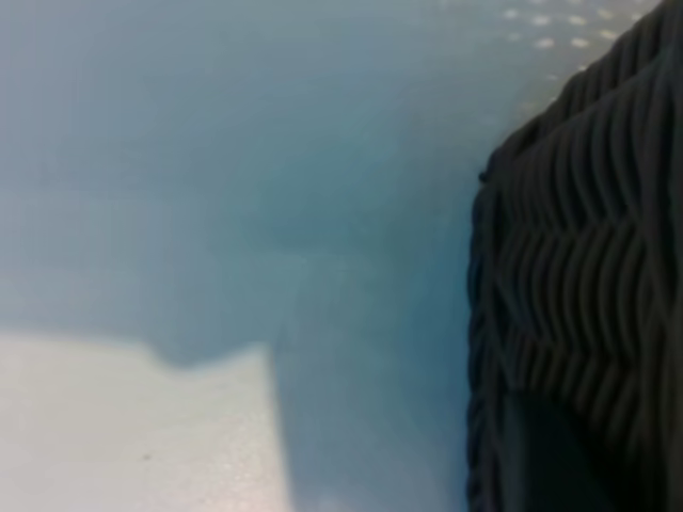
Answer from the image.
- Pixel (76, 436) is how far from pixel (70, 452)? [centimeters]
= 0.4
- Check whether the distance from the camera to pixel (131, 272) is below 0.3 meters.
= yes
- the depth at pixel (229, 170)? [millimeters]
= 132
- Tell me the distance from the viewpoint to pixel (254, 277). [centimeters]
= 13.8
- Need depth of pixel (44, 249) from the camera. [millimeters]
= 120
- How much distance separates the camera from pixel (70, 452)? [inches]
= 5.1
